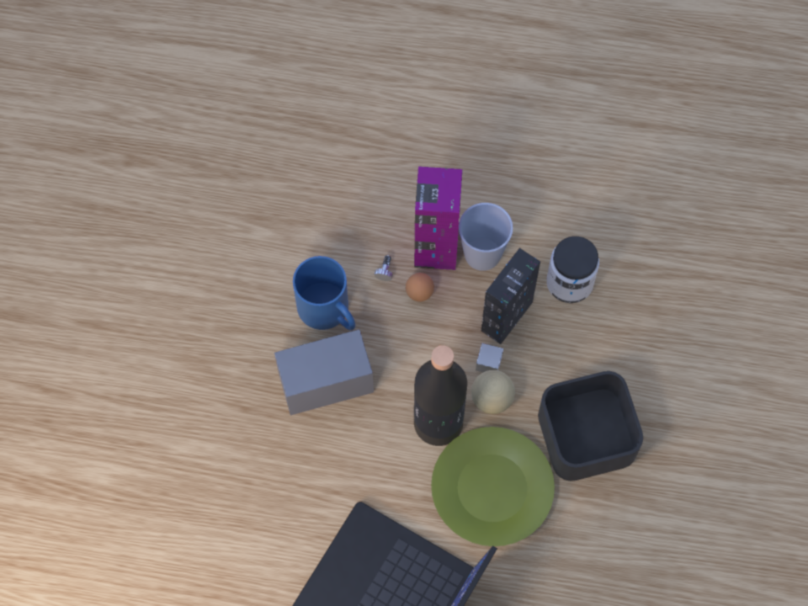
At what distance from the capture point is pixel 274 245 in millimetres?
2666

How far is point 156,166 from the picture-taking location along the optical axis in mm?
2717

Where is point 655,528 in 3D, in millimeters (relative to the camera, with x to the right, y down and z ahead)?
(375, 337, 2496)

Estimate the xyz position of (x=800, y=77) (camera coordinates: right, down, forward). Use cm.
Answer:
(65.9, -37.5, 277.7)

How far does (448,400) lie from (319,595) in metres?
0.356

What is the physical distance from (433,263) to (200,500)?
0.516 m

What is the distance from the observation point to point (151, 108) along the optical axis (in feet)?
9.042

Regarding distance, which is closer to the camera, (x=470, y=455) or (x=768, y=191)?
(x=470, y=455)

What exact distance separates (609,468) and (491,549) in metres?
0.303

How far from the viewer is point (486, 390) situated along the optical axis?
2508mm

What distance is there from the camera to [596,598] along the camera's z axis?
8.063 ft

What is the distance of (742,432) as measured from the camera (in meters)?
2.551

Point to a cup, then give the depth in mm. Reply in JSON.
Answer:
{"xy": [485, 235], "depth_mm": 2658}

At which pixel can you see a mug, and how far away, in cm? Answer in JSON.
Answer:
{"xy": [322, 294], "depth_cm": 263.0}

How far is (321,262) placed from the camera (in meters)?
2.561

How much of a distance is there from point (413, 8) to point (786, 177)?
2.234 ft

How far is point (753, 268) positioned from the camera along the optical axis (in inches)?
104.34

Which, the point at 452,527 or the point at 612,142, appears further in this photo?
the point at 612,142

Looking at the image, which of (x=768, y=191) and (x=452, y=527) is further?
(x=768, y=191)
